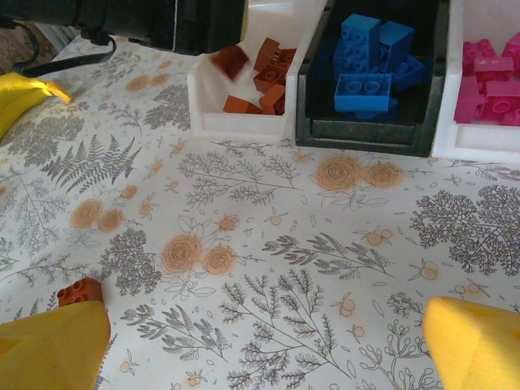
Q1. Give the end-effector-frame move to the blue brick at pixel (x=360, y=93), all three parts.
A1. Right by 9.1 centimeters, up by 3.4 centimeters and forward by 23.3 centimeters.

Q2. Checking: how far is the brown lego at pixel (x=85, y=288) from my camera right now?
A2. 29.1 centimeters.

Q3. left or right to line up w/ the brown lego at pixel (x=85, y=288)?
A3. Left.

